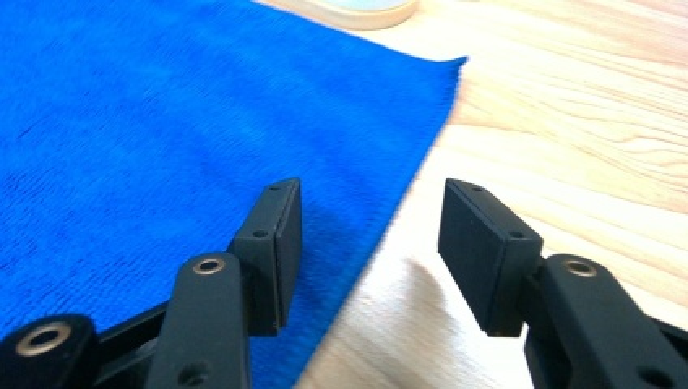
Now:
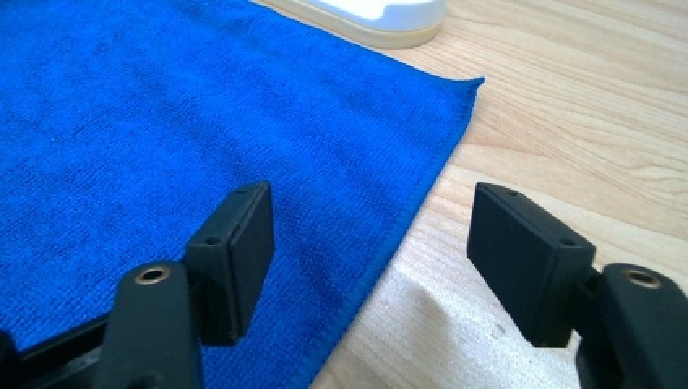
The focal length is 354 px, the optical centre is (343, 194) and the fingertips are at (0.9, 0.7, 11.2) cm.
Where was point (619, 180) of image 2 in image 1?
[606, 154]
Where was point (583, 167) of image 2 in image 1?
[569, 143]
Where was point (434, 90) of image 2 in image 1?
[416, 72]
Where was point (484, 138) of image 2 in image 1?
[467, 118]
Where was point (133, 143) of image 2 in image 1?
[87, 143]
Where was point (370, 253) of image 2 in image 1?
[350, 247]
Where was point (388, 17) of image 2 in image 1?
out of view
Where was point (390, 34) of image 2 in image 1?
[364, 14]
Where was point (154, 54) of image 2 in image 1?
[113, 48]
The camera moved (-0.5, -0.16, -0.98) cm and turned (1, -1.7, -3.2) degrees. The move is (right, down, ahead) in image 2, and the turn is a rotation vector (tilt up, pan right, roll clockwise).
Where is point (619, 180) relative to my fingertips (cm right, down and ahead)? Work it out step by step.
Match in image 1: (606, 154)
Lens distortion: small
Corrected for the turn = (606, 154) rotated by (-1, 1.7, 3.2) degrees = (624, 175)
Shift in x = 624 - 619 = 5 px, too small to triangulate
Depth by eye ~ 15.5 cm
Right of the camera = (x - centre x) * depth / focal length = (619 - 343) * 15.5 / 354 = 12.1 cm
Down from the camera = (y - centre y) * depth / focal length = (180 - 194) * 15.5 / 354 = -0.6 cm
From the fingertips = (right, down, depth) - fingertips = (12.1, -0.6, 15.5) - (0.9, 0.7, 11.2) = (11.2, -1.3, 4.3) cm
If I closed now, would that point be between the fingertips? no
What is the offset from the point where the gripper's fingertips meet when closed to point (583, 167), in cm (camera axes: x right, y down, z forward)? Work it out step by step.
Match in image 1: (569, 143)
Lens distortion: small
Corrected for the turn = (569, 143) rotated by (-1, 1.7, 3.2) degrees = (586, 162)
Shift in y = 162 - 167 = -5 px, too small to triangulate
Depth by eye ~ 15.9 cm
Right of the camera = (x - centre x) * depth / focal length = (583 - 343) * 15.9 / 354 = 10.8 cm
Down from the camera = (y - centre y) * depth / focal length = (167 - 194) * 15.9 / 354 = -1.2 cm
From the fingertips = (right, down, depth) - fingertips = (10.8, -1.2, 15.9) - (0.9, 0.7, 11.2) = (9.9, -1.9, 4.7) cm
If I closed now, would that point be between the fingertips? no
